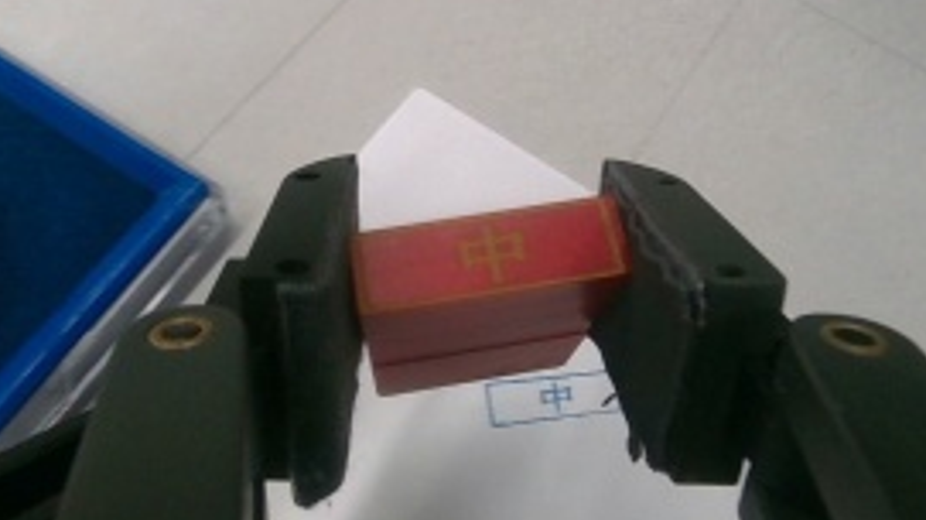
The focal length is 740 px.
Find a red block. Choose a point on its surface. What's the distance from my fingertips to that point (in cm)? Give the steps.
Where the fingertips would meet: at (460, 258), depth: about 10.8 cm
Red block: at (483, 289), depth: about 9.4 cm
Forward = object depth - fingertip depth = 9.4 - 10.8 = -1.4 cm
Right of the fingertips: about 0.2 cm
Down from the fingertips: about 0.4 cm
Distance = sqrt(forward^2 + right^2 + down^2) = sqrt((-1.4)^2 + 0.2^2 + 0.4^2) = 1.5 cm
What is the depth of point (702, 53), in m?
0.21
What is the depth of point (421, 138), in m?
0.19
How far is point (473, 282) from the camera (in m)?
0.09
